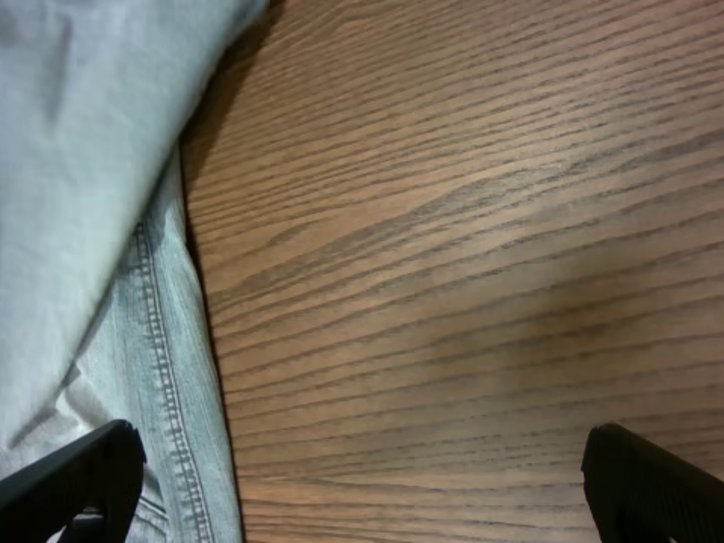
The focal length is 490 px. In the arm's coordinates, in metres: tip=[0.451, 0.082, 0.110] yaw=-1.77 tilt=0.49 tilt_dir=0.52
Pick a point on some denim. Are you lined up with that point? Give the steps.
Denim: pixel (35, 180)
Going straight down, the gripper lands at: (457, 336)
Gap right in the picture ~ -0.222 m
Gap up in the picture ~ 0.072 m
Picture right, in the arm's axes = (cos(yaw), sin(yaw)) = (cos(-1.77), sin(-1.77)) = (-0.198, -0.980)
Picture up, in the arm's axes = (-sin(yaw), cos(yaw)) = (0.980, -0.198)
Move = gap right * picture right + gap up * picture up = -0.222 * (-0.198, -0.980) + 0.072 * (0.980, -0.198) = (0.115, 0.203) m
Goal = tip + move = (0.451, 0.082) + (0.115, 0.203) = (0.566, 0.285) m
Length of the move = sqrt(0.115**2 + 0.203**2) = 0.233 m
Lined up (within 0.02 m)? 0.233 >= 0.02, so no
